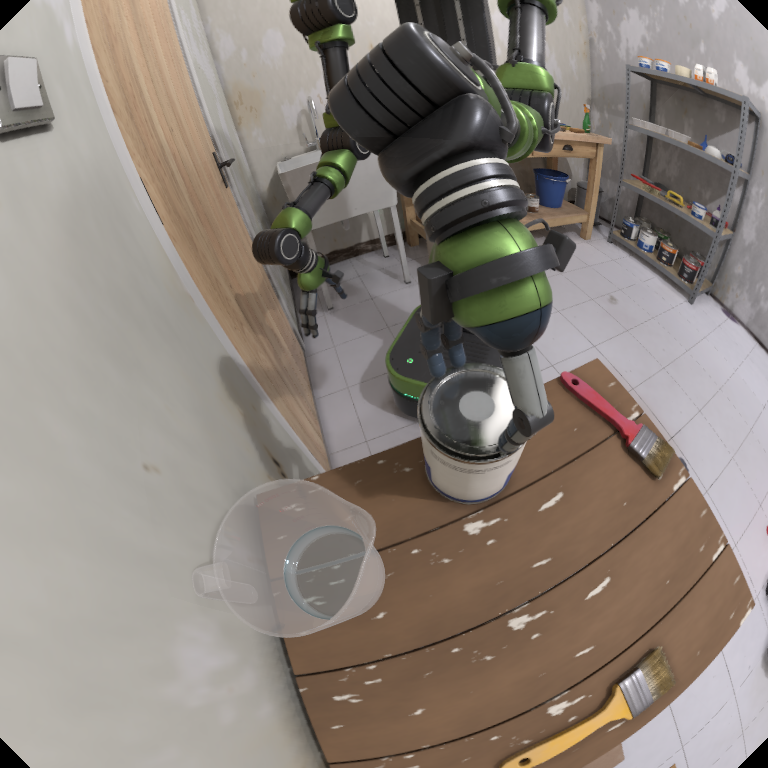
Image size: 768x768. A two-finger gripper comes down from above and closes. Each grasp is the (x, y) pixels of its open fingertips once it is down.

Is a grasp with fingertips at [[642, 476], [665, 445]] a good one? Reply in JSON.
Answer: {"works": false, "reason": "off_balance"}

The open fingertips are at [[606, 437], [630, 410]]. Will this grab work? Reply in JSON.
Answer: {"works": true}

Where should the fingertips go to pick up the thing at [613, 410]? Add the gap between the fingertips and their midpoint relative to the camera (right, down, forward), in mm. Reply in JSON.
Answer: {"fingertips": [[615, 441], [627, 415]], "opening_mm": 53, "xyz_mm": [321, 60, 337]}

